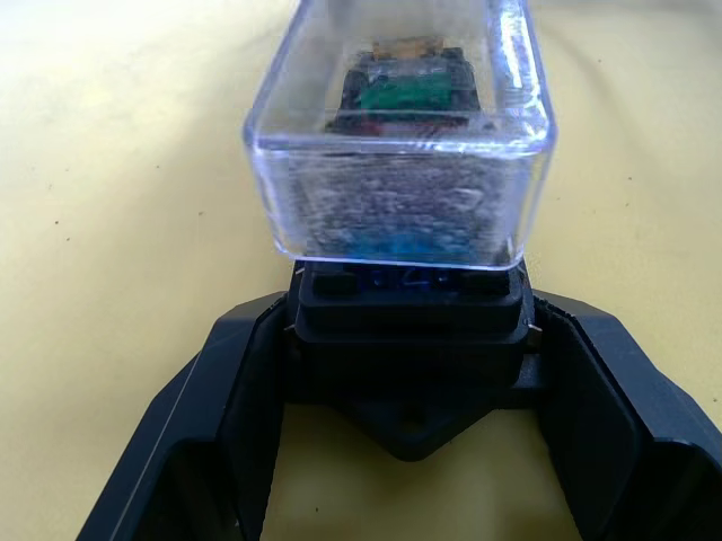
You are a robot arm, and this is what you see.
What's the z-distance of the spot at (279, 195) from the camera? Answer: about 5.9 centimetres
The spot at (641, 186) is further than the spot at (354, 500) by how much? Answer: about 4.6 centimetres
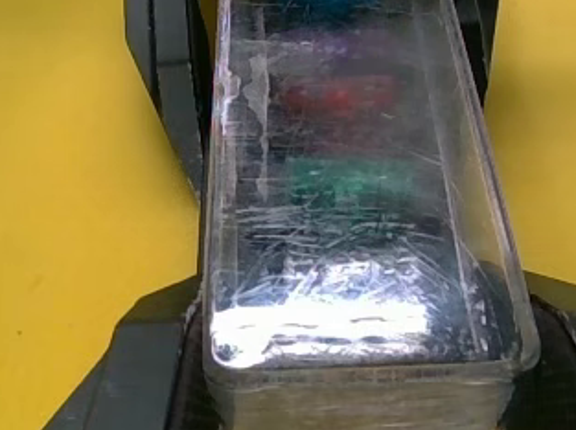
What's the z-distance of the spot at (490, 429) from the camera? Answer: about 8.1 centimetres
The spot at (127, 219) is further than the spot at (368, 81) by how much? Answer: about 3.7 centimetres
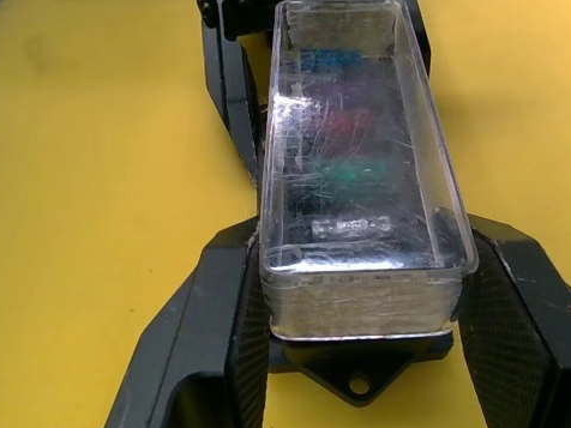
What's the z-distance of the spot at (288, 37) from the camera? Answer: about 12.3 centimetres
